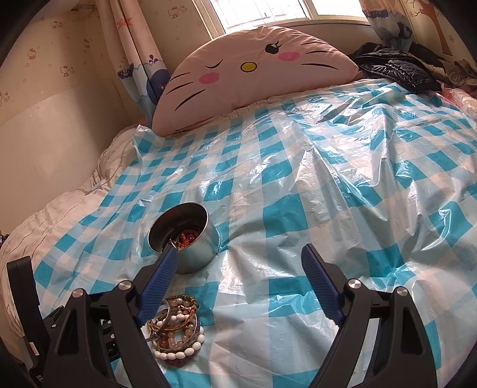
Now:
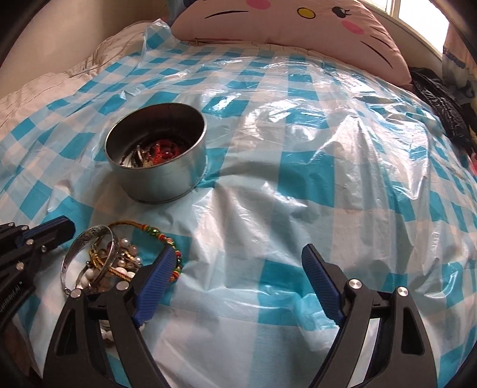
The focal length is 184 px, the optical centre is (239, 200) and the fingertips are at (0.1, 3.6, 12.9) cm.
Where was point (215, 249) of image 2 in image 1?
[236, 284]
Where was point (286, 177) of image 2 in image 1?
[268, 224]
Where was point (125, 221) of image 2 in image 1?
[177, 288]
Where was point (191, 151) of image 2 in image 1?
[204, 232]
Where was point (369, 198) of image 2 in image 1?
[332, 209]
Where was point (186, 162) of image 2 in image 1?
[204, 240]
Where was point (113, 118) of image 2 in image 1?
[142, 224]
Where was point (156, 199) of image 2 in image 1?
[194, 268]
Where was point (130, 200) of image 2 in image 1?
[177, 275]
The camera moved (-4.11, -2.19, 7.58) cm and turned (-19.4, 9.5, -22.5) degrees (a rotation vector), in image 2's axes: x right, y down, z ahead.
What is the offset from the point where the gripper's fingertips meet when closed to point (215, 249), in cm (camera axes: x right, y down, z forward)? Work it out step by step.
Same point in image 1: (236, 284)
Lens distortion: too large to triangulate
Depth by eye ~ 13.0 cm
Right of the camera = (x - centre x) * depth / focal length = (215 - 239) * 13.0 / 184 = -1.7 cm
Down from the camera = (y - centre y) * depth / focal length = (249 - 200) * 13.0 / 184 = 3.5 cm
From the fingertips = (right, down, depth) - fingertips = (-1.7, 3.5, 13.0) - (0.1, 3.6, 12.9) = (-1.8, -0.1, 0.1) cm
If I closed now, would that point be between the fingertips? yes
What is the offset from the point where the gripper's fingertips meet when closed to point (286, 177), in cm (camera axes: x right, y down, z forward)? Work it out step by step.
Same point in image 1: (268, 224)
Lens distortion: small
Corrected for the turn = (268, 224) rotated by (19.4, -9.5, 22.5) degrees = (239, 166)
Parallax in x = 239 - 286 = -47 px
Pixels from centre = 239 - 239 = 0 px
Depth = (focal length * move right - pixels from centre * move ahead) / parallax = (184 * (-4.11) - 0 * 7.58) / (-47) = (-756.24 - 0) / (-47) = -756.24 / (-47) = 16.1 cm
Right of the camera = (x - centre x) * depth / focal length = (286 - 239) * 16.1 / 184 = 4.1 cm
Down from the camera = (y - centre y) * depth / focal length = (177 - 200) * 16.1 / 184 = -2.0 cm
From the fingertips = (right, down, depth) - fingertips = (4.1, -2.0, 16.1) - (0.1, 3.6, 12.9) = (4.0, -5.6, 3.2) cm
If I closed now, would that point be between the fingertips? no
